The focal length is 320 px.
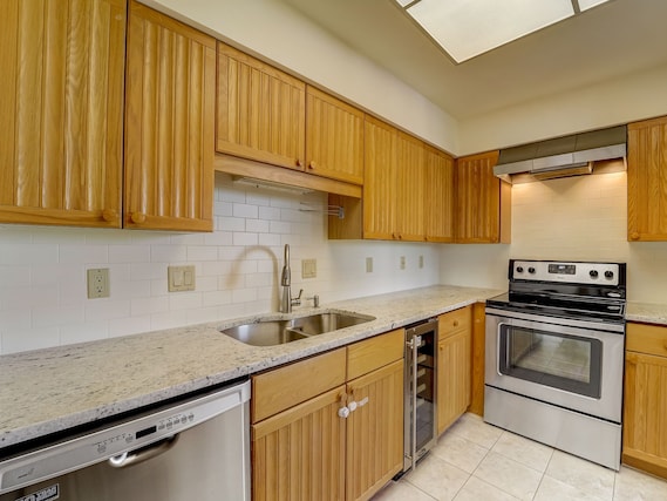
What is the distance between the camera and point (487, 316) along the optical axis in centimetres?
235

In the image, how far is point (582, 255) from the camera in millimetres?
2522

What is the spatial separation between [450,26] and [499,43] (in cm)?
34

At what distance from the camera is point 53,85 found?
100 centimetres

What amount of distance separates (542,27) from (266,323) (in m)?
2.09

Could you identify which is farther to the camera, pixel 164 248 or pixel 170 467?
pixel 164 248

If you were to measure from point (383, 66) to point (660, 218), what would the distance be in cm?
204

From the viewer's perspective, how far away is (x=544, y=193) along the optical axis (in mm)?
2715

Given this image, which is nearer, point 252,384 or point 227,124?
point 252,384

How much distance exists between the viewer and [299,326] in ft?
6.16

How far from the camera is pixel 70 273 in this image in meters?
1.25

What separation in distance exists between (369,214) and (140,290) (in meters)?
1.31

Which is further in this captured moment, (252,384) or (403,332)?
(403,332)

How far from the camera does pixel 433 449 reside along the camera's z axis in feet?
6.80

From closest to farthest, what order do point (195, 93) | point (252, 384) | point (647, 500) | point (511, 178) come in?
point (252, 384), point (195, 93), point (647, 500), point (511, 178)

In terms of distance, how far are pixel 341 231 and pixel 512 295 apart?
1.51 m

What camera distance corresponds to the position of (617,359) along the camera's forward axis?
73.3 inches

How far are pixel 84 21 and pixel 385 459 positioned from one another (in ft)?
7.08

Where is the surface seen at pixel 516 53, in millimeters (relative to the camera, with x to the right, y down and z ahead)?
(1105, -1189, 1940)

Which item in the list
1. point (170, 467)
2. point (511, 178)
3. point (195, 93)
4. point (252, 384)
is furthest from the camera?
point (511, 178)

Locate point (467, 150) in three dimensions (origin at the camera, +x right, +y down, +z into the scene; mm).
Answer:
(1210, -901, 2912)

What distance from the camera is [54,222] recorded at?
101 cm

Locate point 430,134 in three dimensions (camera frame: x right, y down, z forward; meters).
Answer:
(0.78, -0.93, 2.59)
